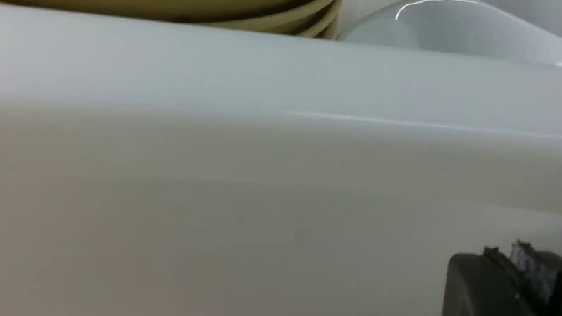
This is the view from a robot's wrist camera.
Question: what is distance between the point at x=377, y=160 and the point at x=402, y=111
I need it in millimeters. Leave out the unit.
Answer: 11

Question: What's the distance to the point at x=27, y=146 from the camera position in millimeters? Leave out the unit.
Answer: 107

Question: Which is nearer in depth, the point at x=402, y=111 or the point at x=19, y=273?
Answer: point at x=402, y=111

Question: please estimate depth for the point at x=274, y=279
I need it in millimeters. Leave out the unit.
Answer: 182

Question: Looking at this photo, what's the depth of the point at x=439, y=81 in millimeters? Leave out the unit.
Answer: 130

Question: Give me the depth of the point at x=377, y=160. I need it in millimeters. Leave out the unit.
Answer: 120

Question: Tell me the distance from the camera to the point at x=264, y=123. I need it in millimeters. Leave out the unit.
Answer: 112

